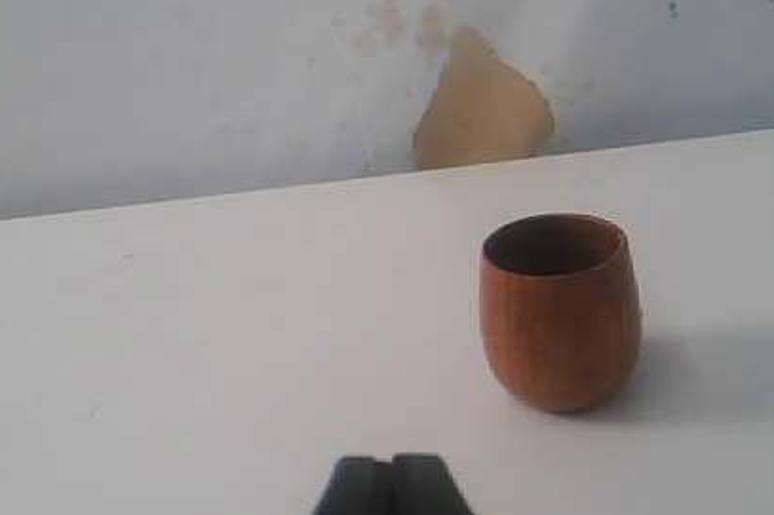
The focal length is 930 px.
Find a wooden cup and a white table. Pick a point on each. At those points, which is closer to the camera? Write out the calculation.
Wooden cup: at (563, 312), depth ≈ 40.1 cm
White table: at (54, 415), depth ≈ 50.8 cm
Compare the depths: 40.1 < 50.8
Closer: wooden cup
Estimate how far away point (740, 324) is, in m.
0.48
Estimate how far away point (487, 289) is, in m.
0.43
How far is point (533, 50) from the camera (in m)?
0.73
